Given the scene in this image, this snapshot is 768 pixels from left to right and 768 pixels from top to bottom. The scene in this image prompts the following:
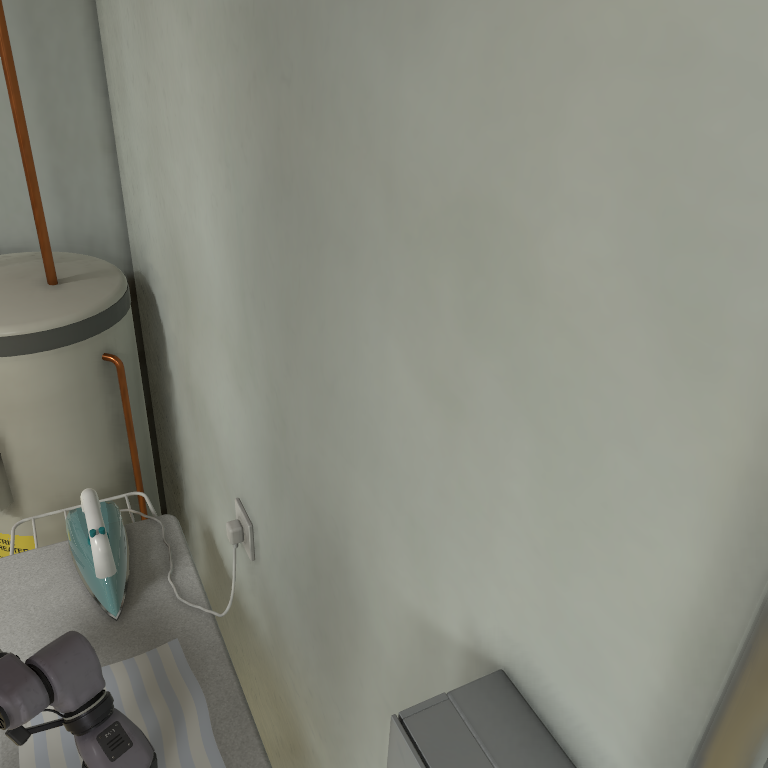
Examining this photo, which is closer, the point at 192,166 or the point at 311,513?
the point at 311,513

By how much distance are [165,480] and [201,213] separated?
54.54 inches

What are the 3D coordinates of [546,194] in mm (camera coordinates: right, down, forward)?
(88, -102, 379)

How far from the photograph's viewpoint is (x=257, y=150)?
0.800 meters

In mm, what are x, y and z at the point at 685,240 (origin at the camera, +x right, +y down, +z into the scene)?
(131, -62, 305)

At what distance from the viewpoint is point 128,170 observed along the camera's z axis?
1.705 metres

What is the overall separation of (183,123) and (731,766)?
42.76 inches

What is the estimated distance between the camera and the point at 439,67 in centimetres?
44.6

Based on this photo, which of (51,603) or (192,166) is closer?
(192,166)

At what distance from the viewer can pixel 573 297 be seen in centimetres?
37.6

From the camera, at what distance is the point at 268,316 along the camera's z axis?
0.888 meters

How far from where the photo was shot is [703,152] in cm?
28.9

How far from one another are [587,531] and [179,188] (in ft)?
3.387

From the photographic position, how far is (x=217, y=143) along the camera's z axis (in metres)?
0.945

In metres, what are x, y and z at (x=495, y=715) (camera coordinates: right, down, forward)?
(0.077, 0.230, 0.488)

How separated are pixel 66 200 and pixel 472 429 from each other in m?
1.674

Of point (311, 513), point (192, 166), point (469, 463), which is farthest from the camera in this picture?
point (192, 166)

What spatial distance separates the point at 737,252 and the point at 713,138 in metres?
0.047

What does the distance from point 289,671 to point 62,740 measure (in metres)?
0.366

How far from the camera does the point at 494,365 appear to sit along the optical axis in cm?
45.5

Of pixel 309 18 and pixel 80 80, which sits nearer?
pixel 309 18

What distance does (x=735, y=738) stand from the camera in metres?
0.286

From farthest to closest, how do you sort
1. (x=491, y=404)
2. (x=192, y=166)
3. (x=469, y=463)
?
(x=192, y=166), (x=469, y=463), (x=491, y=404)
